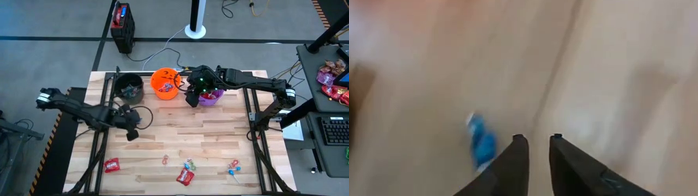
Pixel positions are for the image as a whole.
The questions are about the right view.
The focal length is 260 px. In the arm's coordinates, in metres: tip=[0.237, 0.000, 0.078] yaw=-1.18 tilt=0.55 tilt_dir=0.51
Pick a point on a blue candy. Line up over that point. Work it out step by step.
Blue candy: pixel (484, 145)
Where the gripper would land: (538, 148)
Offset right in the picture ≈ -0.039 m
Offset up in the picture ≈ 0.002 m
Picture right, in the arm's axes = (cos(yaw), sin(yaw)) = (cos(-1.18), sin(-1.18)) = (0.381, -0.925)
Picture up, in the arm's axes = (-sin(yaw), cos(yaw)) = (0.925, 0.381)
Move = offset right * picture right + offset up * picture up = -0.039 * (0.381, -0.925) + 0.002 * (0.925, 0.381) = (-0.013, 0.037) m
Goal = tip + move = (0.237, 0.000) + (-0.013, 0.037) = (0.224, 0.037) m
Distance to move = sqrt((-0.013)^2 + 0.037^2) = 0.039 m
Already lined up (within 0.02 m)? 0.039 >= 0.02, so no
